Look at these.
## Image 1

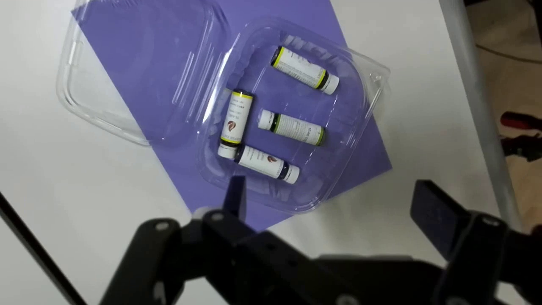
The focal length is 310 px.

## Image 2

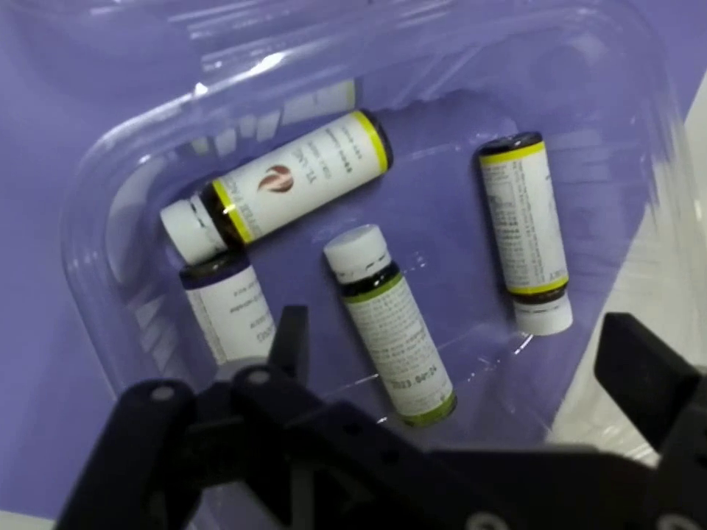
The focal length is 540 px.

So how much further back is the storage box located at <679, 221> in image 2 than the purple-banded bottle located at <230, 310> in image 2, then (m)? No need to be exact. 0.07 m
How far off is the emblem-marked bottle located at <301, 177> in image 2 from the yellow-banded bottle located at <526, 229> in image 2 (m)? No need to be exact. 0.09 m
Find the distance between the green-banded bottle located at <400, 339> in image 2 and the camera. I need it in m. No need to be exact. 0.20 m
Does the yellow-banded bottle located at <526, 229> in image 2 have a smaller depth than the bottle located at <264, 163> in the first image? yes
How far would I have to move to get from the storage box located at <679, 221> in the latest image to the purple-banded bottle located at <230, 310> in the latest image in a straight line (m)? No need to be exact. 0.21 m
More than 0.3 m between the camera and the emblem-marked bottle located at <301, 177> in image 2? no
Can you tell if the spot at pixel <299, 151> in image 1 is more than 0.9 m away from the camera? no
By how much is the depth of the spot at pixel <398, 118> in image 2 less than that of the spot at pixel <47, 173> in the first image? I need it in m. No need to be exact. 0.16 m
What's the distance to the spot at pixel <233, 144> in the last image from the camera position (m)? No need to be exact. 0.19 m
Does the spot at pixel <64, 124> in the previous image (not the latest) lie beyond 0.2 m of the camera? yes
